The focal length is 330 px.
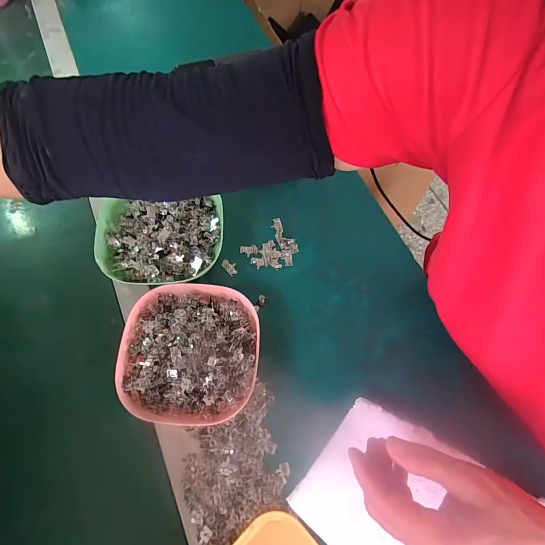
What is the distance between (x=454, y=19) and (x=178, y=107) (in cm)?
14.0

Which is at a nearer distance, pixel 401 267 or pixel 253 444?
pixel 253 444

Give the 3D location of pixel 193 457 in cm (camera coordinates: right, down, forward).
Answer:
(-7.5, 17.6, 31.6)

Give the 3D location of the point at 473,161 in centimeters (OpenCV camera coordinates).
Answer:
(10.3, -5.7, 17.2)

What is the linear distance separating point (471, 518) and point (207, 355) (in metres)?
0.231

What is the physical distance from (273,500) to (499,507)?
178 millimetres

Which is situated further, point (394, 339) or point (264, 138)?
point (394, 339)

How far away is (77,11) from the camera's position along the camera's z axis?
0.574m

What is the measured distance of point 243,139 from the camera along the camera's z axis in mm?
193

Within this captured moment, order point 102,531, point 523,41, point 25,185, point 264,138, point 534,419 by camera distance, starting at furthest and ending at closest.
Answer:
1. point 102,531
2. point 534,419
3. point 25,185
4. point 264,138
5. point 523,41

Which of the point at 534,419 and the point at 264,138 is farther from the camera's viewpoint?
the point at 534,419

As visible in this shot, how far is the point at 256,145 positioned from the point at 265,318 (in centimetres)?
22.0

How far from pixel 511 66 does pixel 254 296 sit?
0.297m

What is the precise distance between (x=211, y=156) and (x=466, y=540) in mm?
273

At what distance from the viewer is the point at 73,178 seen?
22.1 cm

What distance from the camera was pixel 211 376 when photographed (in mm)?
320

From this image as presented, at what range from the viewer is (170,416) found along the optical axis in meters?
0.308

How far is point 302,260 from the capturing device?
1.319 feet

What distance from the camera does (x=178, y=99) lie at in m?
0.190

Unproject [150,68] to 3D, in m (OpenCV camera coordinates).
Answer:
(-0.247, -0.414, 0.679)

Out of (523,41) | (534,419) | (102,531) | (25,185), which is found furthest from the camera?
(102,531)

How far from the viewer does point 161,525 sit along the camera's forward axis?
32.5 cm

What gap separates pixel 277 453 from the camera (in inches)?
12.69
